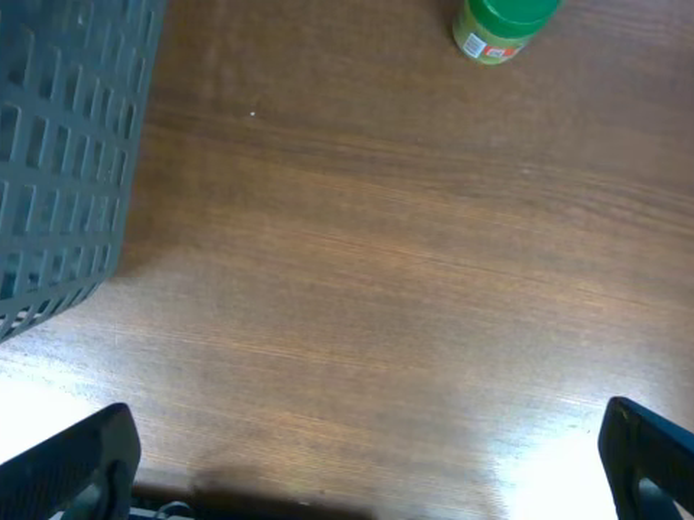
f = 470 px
Please estimate how far the green-lidded jar at (498, 23) lies ahead of the gripper tips along its pointing axis.
Roughly 31.6 centimetres.

The dark grey perforated basket at (29, 67) — how much sideways and how much up or down to line up?
Left 16.8 centimetres, then up 5.8 centimetres.

Along the approach axis only, how far from the fingertips to the dark grey perforated basket at (29, 67)?
Roughly 17.4 centimetres.

Determine the left-right offset of the green-lidded jar at (498, 23) from the fingertips.
Right 9.1 centimetres.

Using the camera on my hand, how far up or down is the green-lidded jar at (498, 23) from where I point?
Up 7.8 centimetres.

